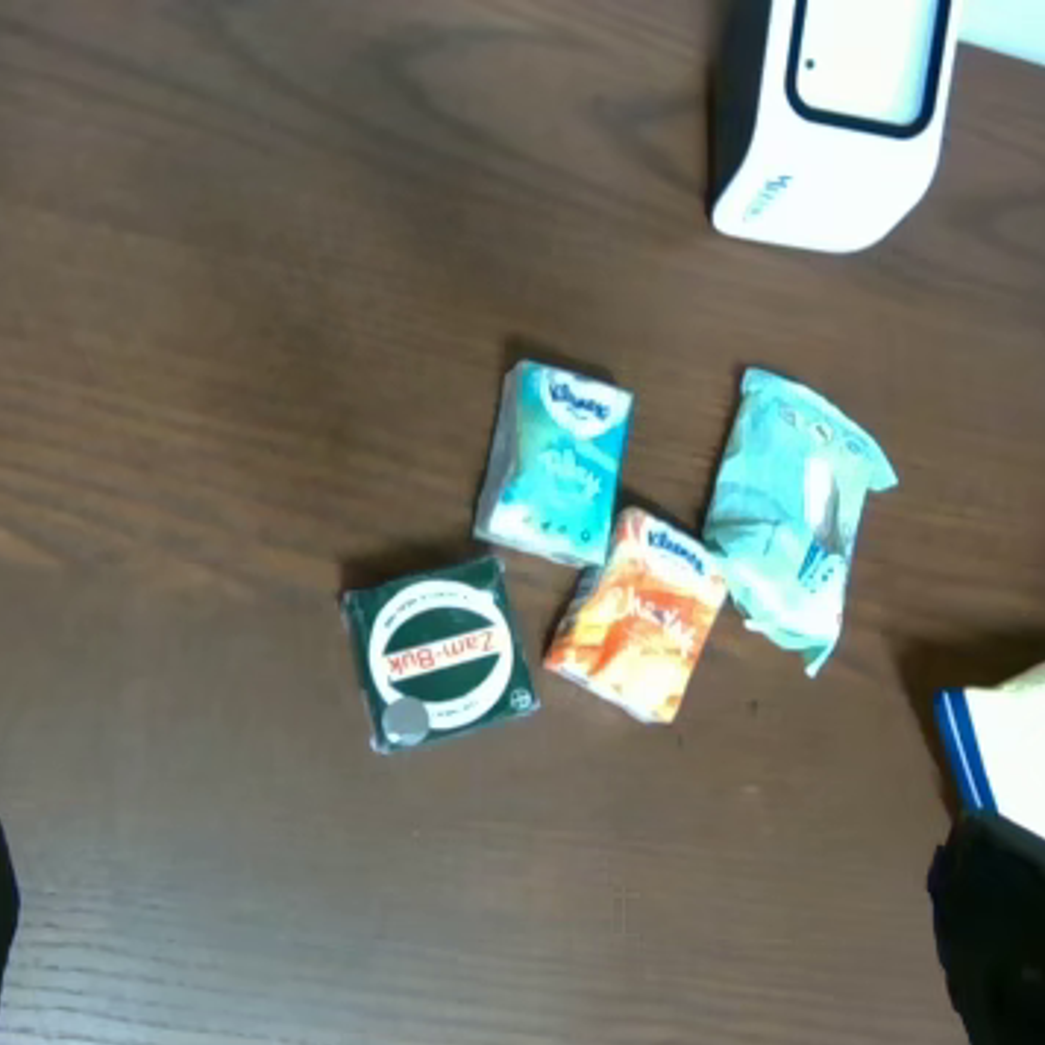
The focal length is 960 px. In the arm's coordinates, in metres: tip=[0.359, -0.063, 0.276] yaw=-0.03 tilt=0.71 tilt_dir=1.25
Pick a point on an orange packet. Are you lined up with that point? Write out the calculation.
Orange packet: at (644, 612)
Going straight down, the gripper lands at: (280, 775)
Error right in the image ≈ 0.135 m
Error up in the image ≈ 0.064 m
Image right, in the arm's axes = (cos(yaw), sin(yaw)) = (cos(-0.03), sin(-0.03)) = (1.000, -0.030)
Image up, in the arm's axes = (-sin(yaw), cos(yaw)) = (0.030, 1.000)
Move = error right × image right + error up × image up = 0.135 × (1.000, -0.030) + 0.064 × (0.030, 1.000) = (0.137, 0.060) m
Goal = tip + move = (0.359, -0.063) + (0.137, 0.060) = (0.496, -0.003) m
Distance to move = √(0.137² + 0.060²) = 0.150 m
Lined up (within 0.02 m)? 0.150 ≥ 0.02, so no
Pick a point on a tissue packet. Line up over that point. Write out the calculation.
Tissue packet: at (799, 471)
Going straight down, the gripper lands at: (280, 775)
Error right in the image ≈ 0.204 m
Error up in the image ≈ 0.126 m
Image right, in the arm's axes = (cos(yaw), sin(yaw)) = (cos(-0.03), sin(-0.03)) = (1.000, -0.030)
Image up, in the arm's axes = (-sin(yaw), cos(yaw)) = (0.030, 1.000)
Move = error right × image right + error up × image up = 0.204 × (1.000, -0.030) + 0.126 × (0.030, 1.000) = (0.208, 0.120) m
Goal = tip + move = (0.359, -0.063) + (0.208, 0.120) = (0.567, 0.057) m
Distance to move = √(0.208² + 0.120²) = 0.240 m
Lined up before moving (within 0.02 m)? 0.240 ≥ 0.02, so no
